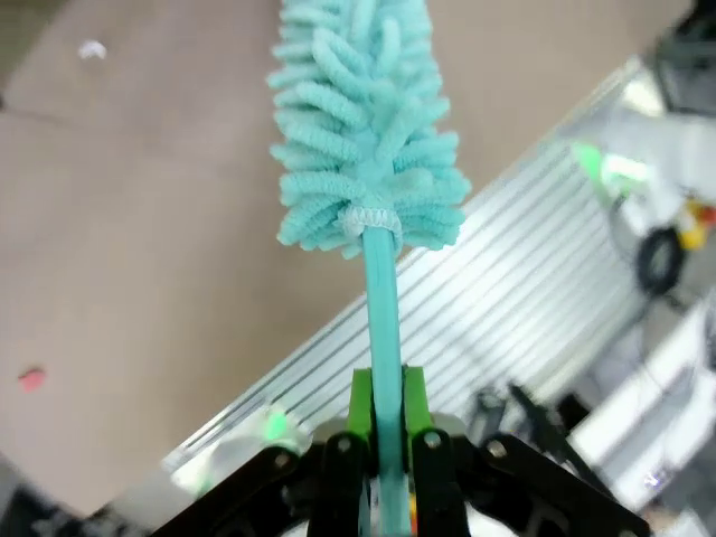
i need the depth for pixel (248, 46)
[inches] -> 11.8 in.
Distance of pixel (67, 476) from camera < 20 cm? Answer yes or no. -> No.
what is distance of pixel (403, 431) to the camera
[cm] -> 12.1 cm.
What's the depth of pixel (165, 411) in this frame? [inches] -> 15.7 in.
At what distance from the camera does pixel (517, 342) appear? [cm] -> 64.3 cm.
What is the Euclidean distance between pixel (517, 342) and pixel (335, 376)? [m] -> 0.309 m.
